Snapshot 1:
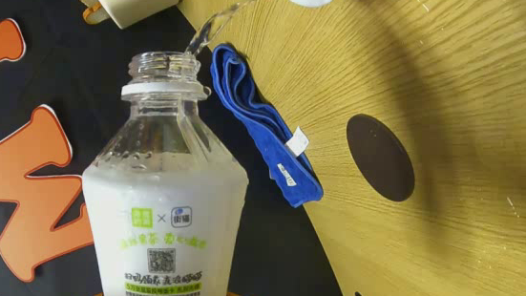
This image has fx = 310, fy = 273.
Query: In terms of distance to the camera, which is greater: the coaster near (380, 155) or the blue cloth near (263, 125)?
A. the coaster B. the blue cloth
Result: B. the blue cloth
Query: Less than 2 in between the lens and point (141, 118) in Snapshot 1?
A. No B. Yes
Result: A. No
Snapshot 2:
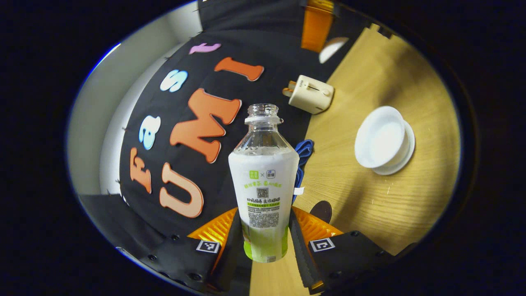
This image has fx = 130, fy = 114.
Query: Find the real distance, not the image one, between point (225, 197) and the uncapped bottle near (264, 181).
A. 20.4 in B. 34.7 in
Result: A. 20.4 in
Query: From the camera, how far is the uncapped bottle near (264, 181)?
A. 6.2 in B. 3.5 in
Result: B. 3.5 in
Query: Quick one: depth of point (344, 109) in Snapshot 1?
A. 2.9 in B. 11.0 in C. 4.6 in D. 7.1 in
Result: B. 11.0 in
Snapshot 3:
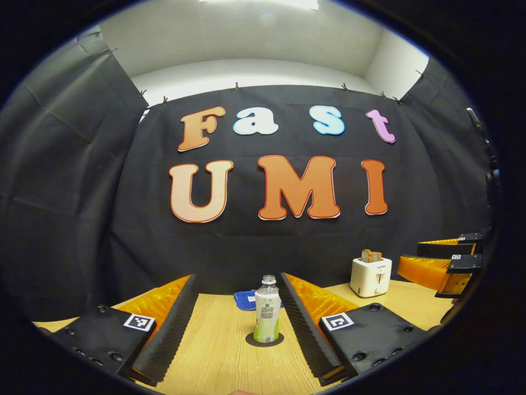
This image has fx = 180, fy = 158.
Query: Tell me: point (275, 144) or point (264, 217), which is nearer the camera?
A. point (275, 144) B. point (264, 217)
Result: B. point (264, 217)
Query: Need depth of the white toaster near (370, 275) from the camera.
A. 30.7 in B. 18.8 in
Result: B. 18.8 in
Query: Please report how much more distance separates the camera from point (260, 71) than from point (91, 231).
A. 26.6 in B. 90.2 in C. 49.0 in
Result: A. 26.6 in
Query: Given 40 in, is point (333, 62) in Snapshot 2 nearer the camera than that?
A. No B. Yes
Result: B. Yes
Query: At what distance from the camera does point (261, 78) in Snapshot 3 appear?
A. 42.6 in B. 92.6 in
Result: A. 42.6 in
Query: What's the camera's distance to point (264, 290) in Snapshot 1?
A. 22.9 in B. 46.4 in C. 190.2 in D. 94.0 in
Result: A. 22.9 in
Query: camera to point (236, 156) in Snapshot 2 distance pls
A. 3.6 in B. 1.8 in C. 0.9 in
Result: A. 3.6 in
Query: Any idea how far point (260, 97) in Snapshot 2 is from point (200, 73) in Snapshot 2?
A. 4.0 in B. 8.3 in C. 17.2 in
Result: C. 17.2 in
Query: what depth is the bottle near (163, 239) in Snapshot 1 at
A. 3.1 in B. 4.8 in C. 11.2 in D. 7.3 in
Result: A. 3.1 in
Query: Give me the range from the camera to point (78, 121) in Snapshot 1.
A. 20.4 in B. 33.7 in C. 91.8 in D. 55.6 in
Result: A. 20.4 in
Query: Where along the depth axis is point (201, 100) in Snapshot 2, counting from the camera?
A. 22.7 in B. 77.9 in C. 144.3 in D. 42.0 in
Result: A. 22.7 in
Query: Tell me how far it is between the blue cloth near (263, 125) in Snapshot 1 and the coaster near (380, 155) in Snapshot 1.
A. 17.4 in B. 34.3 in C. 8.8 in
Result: C. 8.8 in
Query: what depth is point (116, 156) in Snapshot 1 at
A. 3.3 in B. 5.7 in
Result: A. 3.3 in
